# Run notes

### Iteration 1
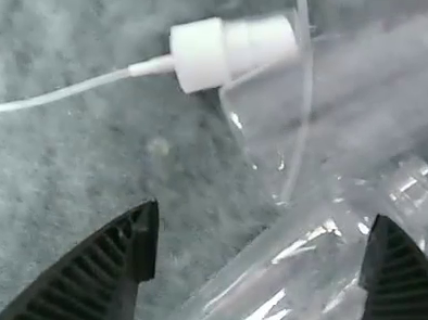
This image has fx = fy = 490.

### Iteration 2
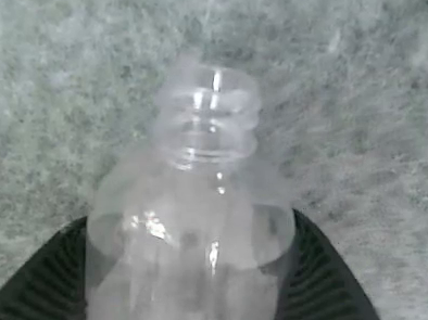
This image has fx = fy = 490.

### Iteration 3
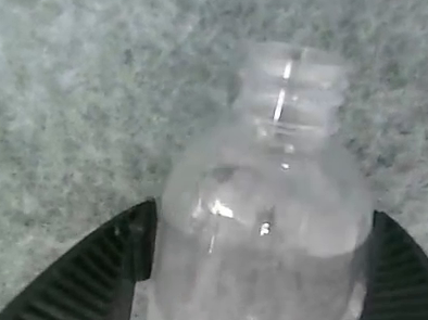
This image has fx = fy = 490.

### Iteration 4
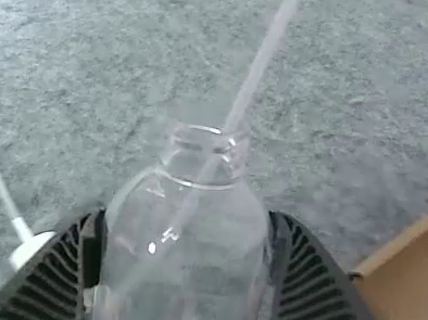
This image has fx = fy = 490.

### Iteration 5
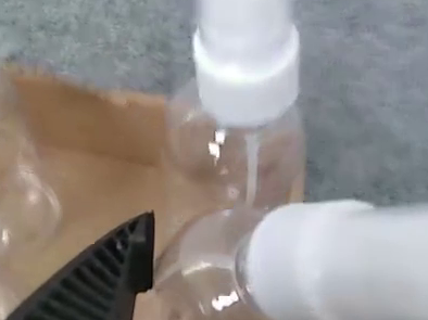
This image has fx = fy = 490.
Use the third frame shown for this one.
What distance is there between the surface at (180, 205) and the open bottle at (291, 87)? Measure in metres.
Measured point to point, the surface at (180, 205) and the open bottle at (291, 87) are 0.039 m apart.
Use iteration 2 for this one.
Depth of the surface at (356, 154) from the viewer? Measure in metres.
The range from the camera to the surface at (356, 154) is 0.131 m.
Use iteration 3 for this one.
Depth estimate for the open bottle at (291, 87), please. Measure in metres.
Along the camera's viewing axis, the open bottle at (291, 87) is 0.113 m out.
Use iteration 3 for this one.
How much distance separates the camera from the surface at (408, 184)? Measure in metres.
The camera sees the surface at (408, 184) at a depth of 0.128 m.
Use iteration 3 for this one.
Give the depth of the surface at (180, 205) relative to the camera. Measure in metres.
In camera coordinates, the surface at (180, 205) has a depth of 0.120 m.
